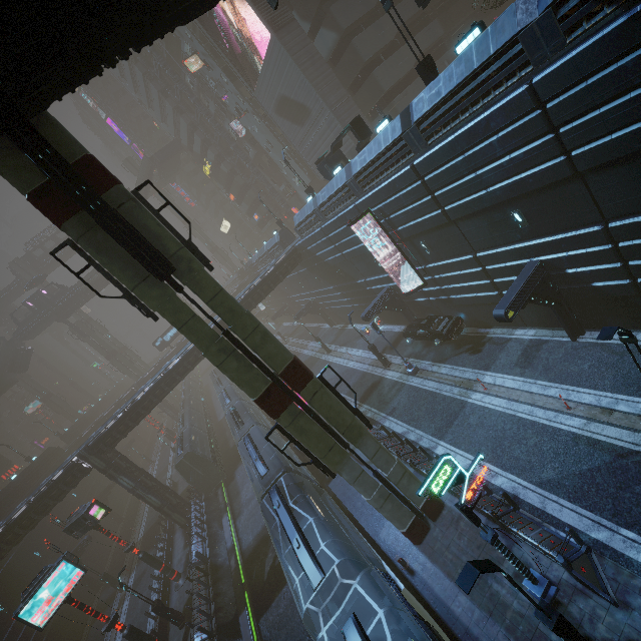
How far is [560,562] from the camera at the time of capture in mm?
9703

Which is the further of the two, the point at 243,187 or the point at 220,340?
the point at 243,187

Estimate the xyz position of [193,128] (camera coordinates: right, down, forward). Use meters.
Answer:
(-20.89, -31.62, 52.84)

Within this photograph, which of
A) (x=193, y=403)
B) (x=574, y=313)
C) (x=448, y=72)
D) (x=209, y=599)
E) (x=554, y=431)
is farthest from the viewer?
(x=193, y=403)

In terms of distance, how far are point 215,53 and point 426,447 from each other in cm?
5096

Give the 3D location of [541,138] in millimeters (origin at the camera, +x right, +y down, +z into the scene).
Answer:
(7951, -6545, 11539)

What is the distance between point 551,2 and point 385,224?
12329 millimetres

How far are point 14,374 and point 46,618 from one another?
181 ft

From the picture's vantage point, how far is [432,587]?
41.7 feet

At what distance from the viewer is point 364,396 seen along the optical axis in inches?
1030

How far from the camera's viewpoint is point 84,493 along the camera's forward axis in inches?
1762

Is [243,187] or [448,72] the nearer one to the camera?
[448,72]

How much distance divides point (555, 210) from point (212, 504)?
3565 cm

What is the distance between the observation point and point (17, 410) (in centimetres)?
7956

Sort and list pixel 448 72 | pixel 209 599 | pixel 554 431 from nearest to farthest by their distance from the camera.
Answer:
pixel 448 72 → pixel 554 431 → pixel 209 599

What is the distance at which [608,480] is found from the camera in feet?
37.4

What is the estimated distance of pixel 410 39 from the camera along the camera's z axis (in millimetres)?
32219

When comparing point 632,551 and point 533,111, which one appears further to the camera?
point 533,111

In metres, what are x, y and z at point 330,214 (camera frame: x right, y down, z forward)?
(0.76, -8.40, 25.48)

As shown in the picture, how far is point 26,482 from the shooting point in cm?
3941

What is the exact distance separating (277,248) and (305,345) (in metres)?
14.7

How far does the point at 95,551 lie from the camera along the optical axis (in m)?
37.9

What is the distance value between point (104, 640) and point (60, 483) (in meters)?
13.1
